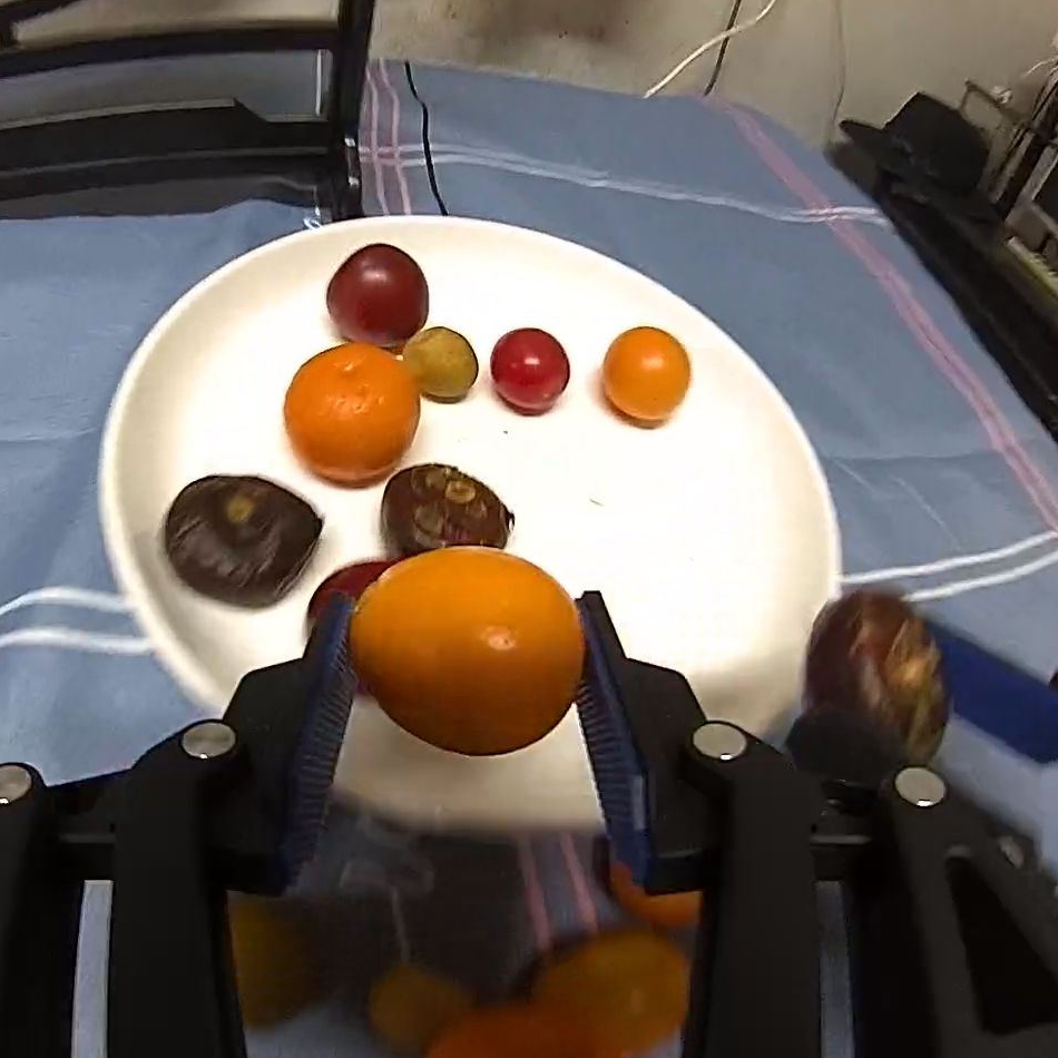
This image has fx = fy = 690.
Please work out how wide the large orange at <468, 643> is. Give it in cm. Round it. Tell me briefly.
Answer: roughly 4 cm
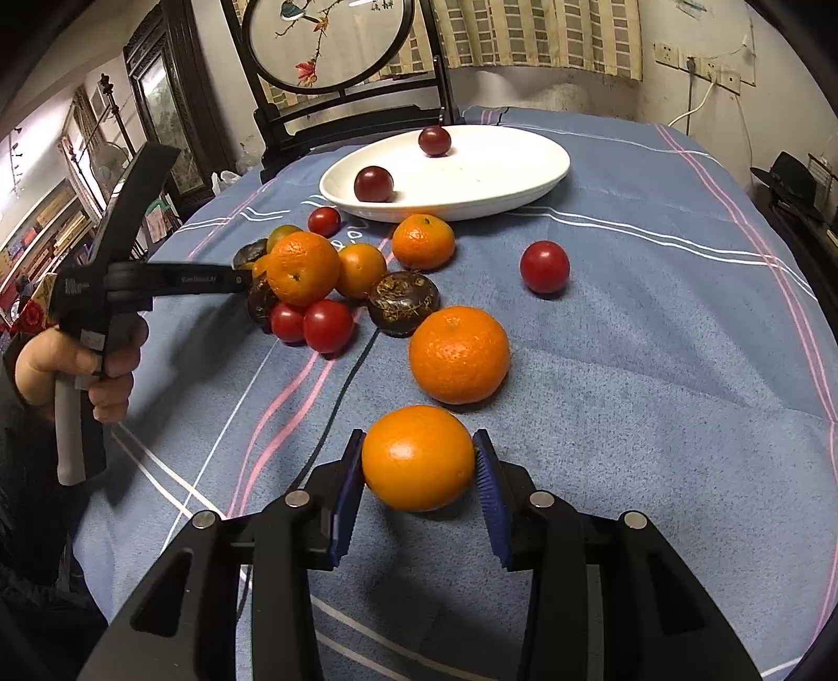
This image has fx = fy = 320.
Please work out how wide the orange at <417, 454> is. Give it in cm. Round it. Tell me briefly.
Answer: roughly 4 cm
